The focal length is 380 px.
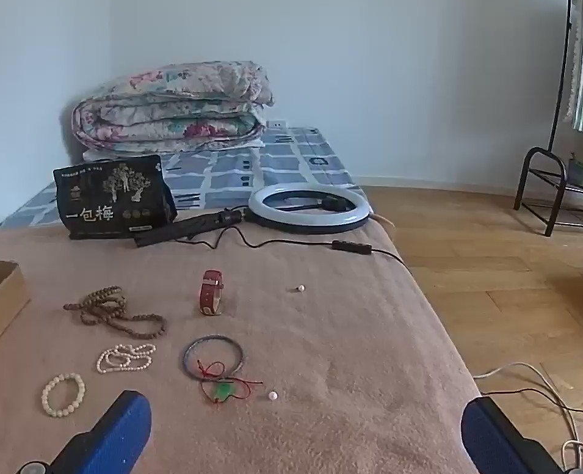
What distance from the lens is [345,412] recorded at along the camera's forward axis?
34.2cm

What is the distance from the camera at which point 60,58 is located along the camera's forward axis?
109.7cm

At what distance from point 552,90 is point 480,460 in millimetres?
2379

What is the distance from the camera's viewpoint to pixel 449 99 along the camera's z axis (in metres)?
1.756

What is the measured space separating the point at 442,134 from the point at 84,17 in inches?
71.48

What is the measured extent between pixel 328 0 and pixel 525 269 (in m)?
1.459

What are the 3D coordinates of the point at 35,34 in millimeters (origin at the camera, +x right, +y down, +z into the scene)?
(-843, -706, 902)

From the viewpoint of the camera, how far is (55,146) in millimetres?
1149

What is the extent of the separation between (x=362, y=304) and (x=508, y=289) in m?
0.898

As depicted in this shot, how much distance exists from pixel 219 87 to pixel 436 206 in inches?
45.52

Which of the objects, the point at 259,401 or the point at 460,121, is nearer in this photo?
the point at 259,401

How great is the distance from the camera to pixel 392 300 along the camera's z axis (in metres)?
0.515

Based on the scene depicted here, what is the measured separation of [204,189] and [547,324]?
1093 mm

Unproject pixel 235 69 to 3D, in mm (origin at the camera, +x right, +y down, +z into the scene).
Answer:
(-195, -585, 1210)

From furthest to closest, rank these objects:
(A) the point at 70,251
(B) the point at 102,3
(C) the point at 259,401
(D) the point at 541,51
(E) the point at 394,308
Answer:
1. (D) the point at 541,51
2. (B) the point at 102,3
3. (A) the point at 70,251
4. (E) the point at 394,308
5. (C) the point at 259,401

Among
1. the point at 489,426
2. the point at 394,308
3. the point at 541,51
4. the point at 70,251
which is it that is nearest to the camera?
the point at 489,426

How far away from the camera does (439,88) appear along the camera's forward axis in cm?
172.9

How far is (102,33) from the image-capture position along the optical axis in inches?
55.56

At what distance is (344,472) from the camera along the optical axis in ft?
0.925

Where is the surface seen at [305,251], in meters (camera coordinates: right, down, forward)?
(0.024, 0.025, 0.639)

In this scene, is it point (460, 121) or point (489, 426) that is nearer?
point (489, 426)

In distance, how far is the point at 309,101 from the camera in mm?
1743

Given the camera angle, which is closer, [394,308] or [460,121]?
[394,308]
